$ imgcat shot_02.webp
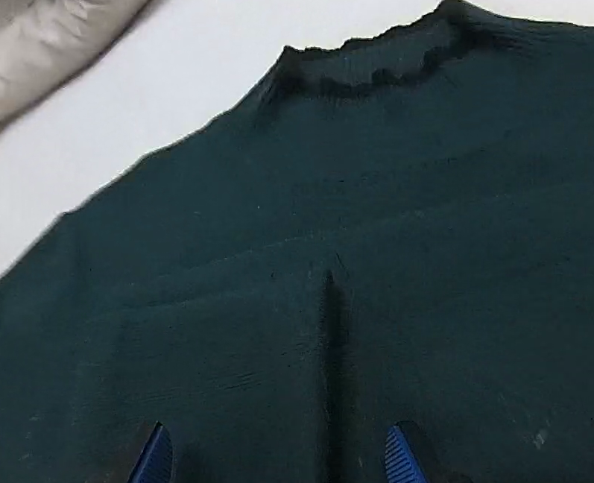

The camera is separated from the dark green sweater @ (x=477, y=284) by 14 cm.
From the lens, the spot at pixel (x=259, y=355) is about 15 cm away.
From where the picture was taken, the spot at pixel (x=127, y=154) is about 30 cm away.
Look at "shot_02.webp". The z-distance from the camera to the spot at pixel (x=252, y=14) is 33 cm.
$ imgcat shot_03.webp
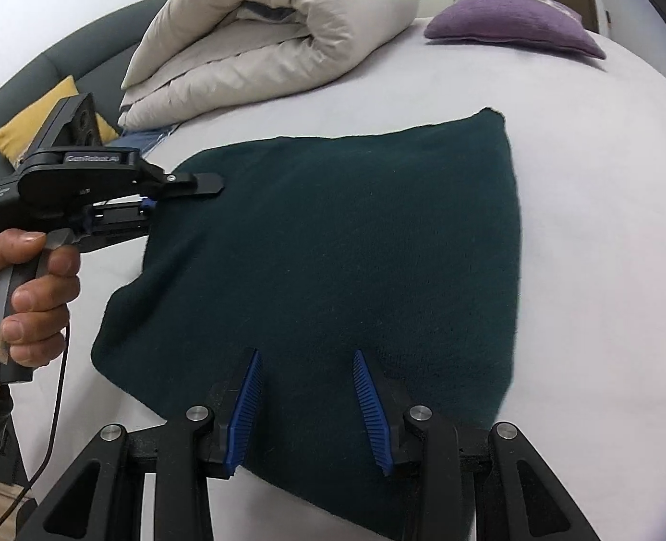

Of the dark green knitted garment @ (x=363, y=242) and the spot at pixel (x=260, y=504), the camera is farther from the dark green knitted garment @ (x=363, y=242).
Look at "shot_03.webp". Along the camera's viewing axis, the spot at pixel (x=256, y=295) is 18 cm out.
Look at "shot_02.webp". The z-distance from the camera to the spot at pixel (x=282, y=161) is 22 cm.
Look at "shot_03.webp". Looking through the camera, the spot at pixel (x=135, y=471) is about 6 cm away.
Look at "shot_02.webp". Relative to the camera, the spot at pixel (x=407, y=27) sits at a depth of 22 cm.
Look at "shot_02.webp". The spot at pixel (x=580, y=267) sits 12 cm from the camera.
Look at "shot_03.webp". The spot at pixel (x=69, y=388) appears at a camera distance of 20 cm.
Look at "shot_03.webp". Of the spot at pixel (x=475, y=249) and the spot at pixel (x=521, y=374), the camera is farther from the spot at pixel (x=475, y=249).
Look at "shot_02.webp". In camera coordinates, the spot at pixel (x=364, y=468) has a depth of 12 cm.
